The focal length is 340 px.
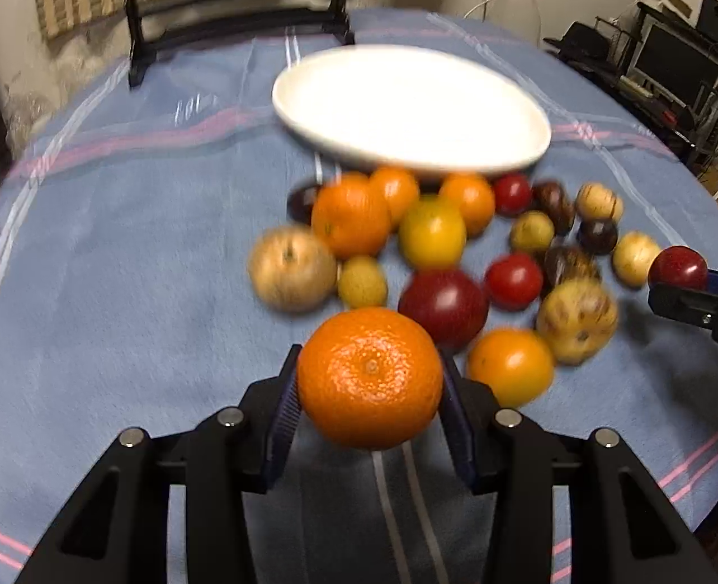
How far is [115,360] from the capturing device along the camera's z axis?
0.489 ft

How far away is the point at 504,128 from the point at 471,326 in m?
0.24

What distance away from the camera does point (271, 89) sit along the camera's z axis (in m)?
0.32

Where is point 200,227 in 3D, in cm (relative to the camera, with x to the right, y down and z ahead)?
(-10.3, -4.0, 20.3)

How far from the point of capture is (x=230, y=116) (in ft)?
0.86

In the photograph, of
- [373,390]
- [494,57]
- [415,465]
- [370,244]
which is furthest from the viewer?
[494,57]

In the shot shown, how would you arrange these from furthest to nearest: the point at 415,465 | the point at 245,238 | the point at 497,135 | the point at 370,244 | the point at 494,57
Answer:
the point at 494,57 → the point at 497,135 → the point at 245,238 → the point at 370,244 → the point at 415,465

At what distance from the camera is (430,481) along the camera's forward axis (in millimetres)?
129

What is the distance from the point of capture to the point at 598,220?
19.9cm

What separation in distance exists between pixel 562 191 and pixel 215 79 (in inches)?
15.39

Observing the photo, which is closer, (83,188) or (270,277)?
(270,277)

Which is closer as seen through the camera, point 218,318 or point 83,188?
point 218,318

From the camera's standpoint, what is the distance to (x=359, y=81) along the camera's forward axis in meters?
0.32

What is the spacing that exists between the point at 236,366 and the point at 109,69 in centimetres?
60.7

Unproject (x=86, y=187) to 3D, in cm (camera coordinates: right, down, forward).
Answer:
(-24.0, -8.5, 22.0)

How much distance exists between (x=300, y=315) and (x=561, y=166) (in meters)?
0.27

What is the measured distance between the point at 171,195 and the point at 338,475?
21.3cm

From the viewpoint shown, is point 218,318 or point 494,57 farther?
point 494,57

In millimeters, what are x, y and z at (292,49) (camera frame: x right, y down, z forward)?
(-102, -356, 410)

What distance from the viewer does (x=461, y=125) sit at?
0.28 metres

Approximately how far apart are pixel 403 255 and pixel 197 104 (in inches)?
10.59

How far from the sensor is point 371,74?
327mm

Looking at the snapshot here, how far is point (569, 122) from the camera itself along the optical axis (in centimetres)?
31.5
